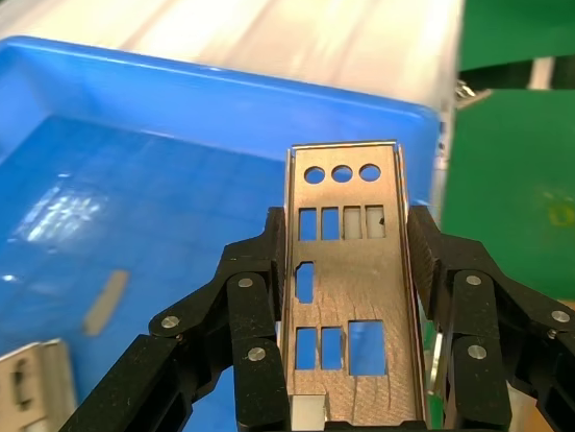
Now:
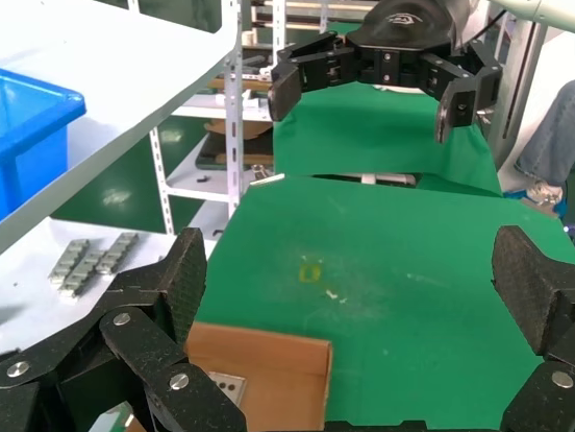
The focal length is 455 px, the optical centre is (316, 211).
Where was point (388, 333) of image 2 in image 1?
out of view
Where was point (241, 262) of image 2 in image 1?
[479, 206]
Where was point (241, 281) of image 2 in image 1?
[487, 229]
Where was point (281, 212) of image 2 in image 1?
[504, 139]
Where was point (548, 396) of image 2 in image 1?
on the gripper
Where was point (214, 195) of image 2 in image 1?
hidden
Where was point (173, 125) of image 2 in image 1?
hidden
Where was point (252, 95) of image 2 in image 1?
out of view
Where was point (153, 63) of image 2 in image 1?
[391, 1]
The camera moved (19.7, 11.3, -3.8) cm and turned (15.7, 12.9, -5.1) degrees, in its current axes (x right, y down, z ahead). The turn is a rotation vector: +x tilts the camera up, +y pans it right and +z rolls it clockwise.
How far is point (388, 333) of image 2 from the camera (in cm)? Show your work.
Same point in image 1: out of view, so can't triangulate
Estimated depth: about 60.8 cm
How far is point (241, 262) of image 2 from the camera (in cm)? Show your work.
Same point in image 1: (479, 206)
Lens distortion: small
With the camera's turn undone = (479, 206) rotated by (-15.7, -12.9, 5.1) degrees = (368, 341)
Parallax in x = 368 - 241 = 127 px
Pixels from centre = 368 - 316 = 52 px
Depth = (focal length * move right - pixels from centre * move ahead) / parallax = (455 * 19.7 - 52 * (-3.8)) / 127 = (8963.5 - (-197.6)) / 127 = 9161.1 / 127 = 72.1 cm
